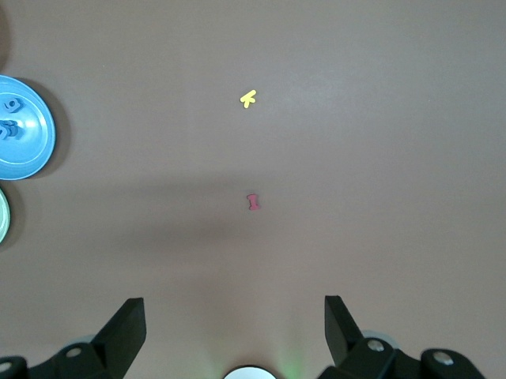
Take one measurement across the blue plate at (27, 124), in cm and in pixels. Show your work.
True span ≈ 17.4 cm
Opposite edges: (27, 86), (27, 177)
Span in the image = 177 − 86 = 91 px
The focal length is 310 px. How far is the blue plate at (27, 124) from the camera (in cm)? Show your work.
Distance = focal length × true span / span in the image = 310 × 17.4 / 91 = 59.3 cm
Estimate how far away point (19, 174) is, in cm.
60.2
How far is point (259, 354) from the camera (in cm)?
70.1
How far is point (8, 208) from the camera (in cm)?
62.4
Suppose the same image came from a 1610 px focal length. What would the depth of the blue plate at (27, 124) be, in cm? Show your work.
Distance = focal length × true span / span in the image = 1610 × 17.4 / 91 = 307.8 cm
